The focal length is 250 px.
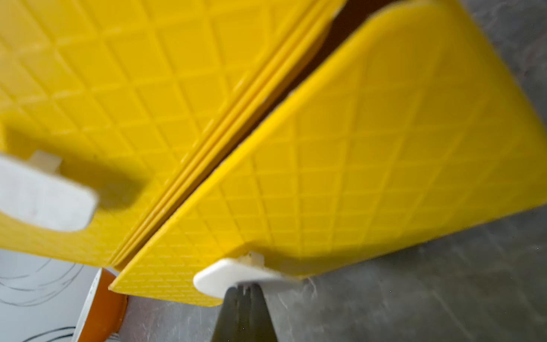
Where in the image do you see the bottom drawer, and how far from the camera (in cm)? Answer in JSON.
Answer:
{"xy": [376, 150], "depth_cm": 5.5}

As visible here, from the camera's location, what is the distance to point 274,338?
7.0 cm

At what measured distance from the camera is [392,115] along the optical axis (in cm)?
4.9

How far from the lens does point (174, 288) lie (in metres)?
0.13

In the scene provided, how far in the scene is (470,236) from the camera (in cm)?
8.5

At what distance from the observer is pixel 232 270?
0.09 metres

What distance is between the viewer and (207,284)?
3.95 inches

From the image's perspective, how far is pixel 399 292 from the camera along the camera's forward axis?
96 mm

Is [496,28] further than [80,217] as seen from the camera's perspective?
Yes

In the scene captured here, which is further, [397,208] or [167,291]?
[167,291]

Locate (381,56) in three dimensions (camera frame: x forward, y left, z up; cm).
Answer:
(4.1, -1.7, 1.7)

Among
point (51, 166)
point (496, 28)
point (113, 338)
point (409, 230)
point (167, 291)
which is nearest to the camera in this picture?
point (51, 166)

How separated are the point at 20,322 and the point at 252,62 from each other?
0.70m

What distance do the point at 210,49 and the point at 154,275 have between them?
0.371 ft

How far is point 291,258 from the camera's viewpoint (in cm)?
9.6

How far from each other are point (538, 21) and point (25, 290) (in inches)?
29.41

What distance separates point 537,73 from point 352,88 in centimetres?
8.0

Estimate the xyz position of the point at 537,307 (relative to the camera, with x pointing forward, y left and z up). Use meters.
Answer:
(0.071, -0.063, -0.031)
